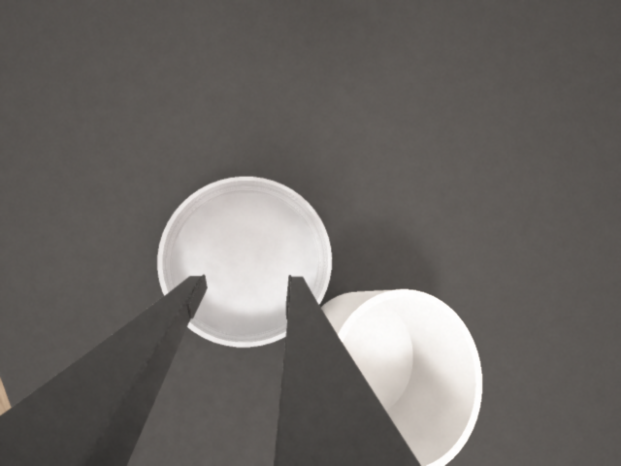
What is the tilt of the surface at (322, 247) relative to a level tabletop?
~84 deg

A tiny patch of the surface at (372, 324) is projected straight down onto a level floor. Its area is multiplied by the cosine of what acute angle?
~0 deg

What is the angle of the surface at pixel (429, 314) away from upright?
~1 deg

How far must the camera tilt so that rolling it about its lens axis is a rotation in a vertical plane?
~72 deg

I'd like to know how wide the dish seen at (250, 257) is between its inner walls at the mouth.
~9.1 cm

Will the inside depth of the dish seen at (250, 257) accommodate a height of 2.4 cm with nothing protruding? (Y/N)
N

